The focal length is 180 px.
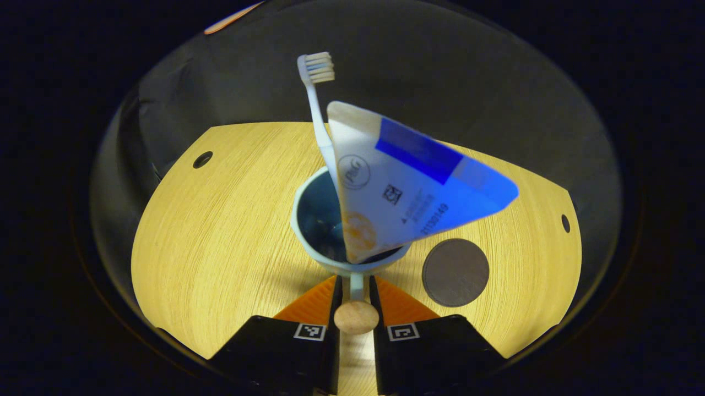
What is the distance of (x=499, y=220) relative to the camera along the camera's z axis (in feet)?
0.73

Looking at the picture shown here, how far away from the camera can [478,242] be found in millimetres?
206

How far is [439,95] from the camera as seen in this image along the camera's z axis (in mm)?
208

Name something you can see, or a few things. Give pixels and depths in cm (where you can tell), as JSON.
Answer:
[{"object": "wooden desktop", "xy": [220, 231], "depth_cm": 22.5}, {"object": "dark round coaster", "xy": [455, 272]}, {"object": "white toothbrush", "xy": [315, 99]}, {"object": "white-and-blue toothpaste tube", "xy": [407, 181]}, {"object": "pale blue-green cup", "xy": [309, 251]}]

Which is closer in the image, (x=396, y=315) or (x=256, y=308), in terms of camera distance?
(x=396, y=315)

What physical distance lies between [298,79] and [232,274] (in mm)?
377

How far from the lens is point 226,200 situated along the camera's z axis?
0.26 meters

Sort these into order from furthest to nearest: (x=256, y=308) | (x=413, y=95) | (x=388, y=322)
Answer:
(x=413, y=95) > (x=256, y=308) > (x=388, y=322)

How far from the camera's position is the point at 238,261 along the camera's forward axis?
20.1 centimetres

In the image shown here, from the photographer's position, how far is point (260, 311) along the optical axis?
0.538 feet

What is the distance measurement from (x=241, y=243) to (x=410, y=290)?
0.24 metres

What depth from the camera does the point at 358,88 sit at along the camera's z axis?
0.779ft

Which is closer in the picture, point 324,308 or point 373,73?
point 324,308

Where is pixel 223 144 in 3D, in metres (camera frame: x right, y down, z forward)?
(-0.337, -0.172, 0.345)

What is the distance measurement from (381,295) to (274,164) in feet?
0.97

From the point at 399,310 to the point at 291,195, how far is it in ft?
0.75

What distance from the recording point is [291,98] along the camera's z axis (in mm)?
280

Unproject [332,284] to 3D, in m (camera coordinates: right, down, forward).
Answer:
(-0.017, 0.077, 0.131)
